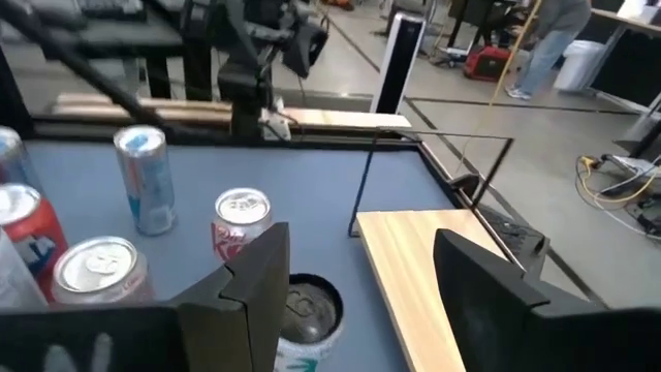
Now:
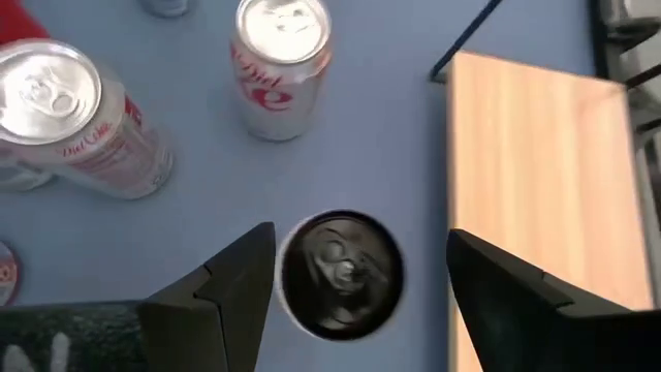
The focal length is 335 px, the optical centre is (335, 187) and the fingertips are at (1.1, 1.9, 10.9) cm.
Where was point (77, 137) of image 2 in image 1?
[118, 285]
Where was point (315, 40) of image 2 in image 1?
[262, 211]
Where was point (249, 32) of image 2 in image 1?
[223, 213]
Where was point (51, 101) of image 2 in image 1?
[104, 267]
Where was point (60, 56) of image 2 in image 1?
[113, 243]
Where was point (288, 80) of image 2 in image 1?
[250, 235]
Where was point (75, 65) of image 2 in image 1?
[121, 247]
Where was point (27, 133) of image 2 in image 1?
[85, 287]
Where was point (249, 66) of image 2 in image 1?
[224, 232]
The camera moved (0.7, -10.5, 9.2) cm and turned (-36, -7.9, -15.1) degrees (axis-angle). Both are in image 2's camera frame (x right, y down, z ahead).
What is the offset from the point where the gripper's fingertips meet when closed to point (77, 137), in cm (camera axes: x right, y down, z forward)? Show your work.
Match in image 1: (118, 285)
Lens distortion: small
With the camera's turn undone = (118, 285) rotated by (36, 7.9, 15.1) degrees = (178, 14)
Disparity in y = 14 − 137 = -123 px
Pixels from centre = 14 − 187 = -173 px
Depth = (focal length × move down − pixels from centre × move ahead) / disparity = (335 × (-10.5) − (-173) × 9.2) / (-123) = (-3517.5 − (-1591.6)) / (-123) = -1925.9 / (-123) = 15.7 cm
Right of the camera ≈ -12.3 cm
Down from the camera ≈ -2.4 cm
From the fingertips = (right, down, depth) − fingertips = (-12.3, -2.4, 15.7) − (1.1, 1.9, 10.9) = (-13.4, -4.3, 4.8) cm
Between the fingers? no
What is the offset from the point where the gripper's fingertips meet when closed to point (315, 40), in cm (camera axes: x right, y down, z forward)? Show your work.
Match in image 1: (262, 211)
Lens distortion: small
With the camera's turn undone = (262, 211) rotated by (36, 7.9, 15.1) degrees = (329, -36)
Disparity in y = -36 − 40 = -76 px
Pixels from centre = -36 − 187 = -223 px
Depth = (focal length × move down − pixels from centre × move ahead) / disparity = (335 × (-10.5) − (-223) × 9.2) / (-76) = (-3517.5 − (-2051.6)) / (-76) = -1465.9 / (-76) = 19.3 cm
Right of the camera = (x − centre x) × depth / focal length = (315 − 335) × 19.3 / 335 = -1.2 cm
Down from the camera = (y − centre y) × depth / focal length = (40 − 187) × 19.3 / 335 = -8.5 cm
From the fingertips = (right, down, depth) − fingertips = (-1.2, -8.5, 19.3) − (1.1, 1.9, 10.9) = (-2.3, -10.4, 8.4) cm
Between the fingers? no
